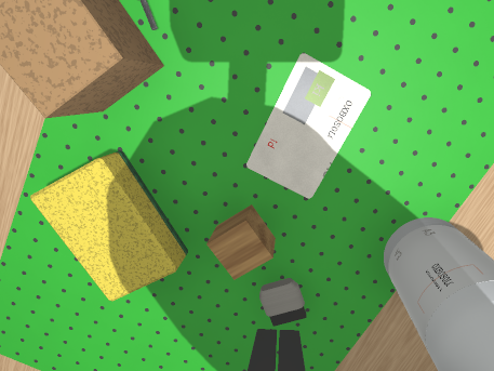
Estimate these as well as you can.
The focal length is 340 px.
displacement to the card @ <307, 126>, fingertip origin, gripper axes
Answer in inches. Reply in plain English.
1 inch to the right, 2 inches up and 6 inches forward from the fingertips.
gripper to point <334, 175> move?? left right up down fwd back
Answer in inches. Answer in a sentence.
I'd say 1 inch to the right, 1 inch up and 6 inches forward.
How much approach distance remains between the fingertips and the box @ <49, 23>, in inches? Tell me briefly.
4 inches or so.
How far in front of the end effector tip, along its axis, is the sponge @ <112, 225>, in inches? Tell me briefly.
About 5 inches.
The gripper tips — how far from point <321, 345>, in inches? Tell me briefly.
8 inches in a straight line.
depth of the plug @ <282, 302>
Answer in inches. Tell me briefly.
Looks like 11 inches.
how far to strafe and how far to raise or lower to aim at the box @ <49, 23>
Answer in inches. Tell me briefly.
Approximately 4 inches to the left and 4 inches up.
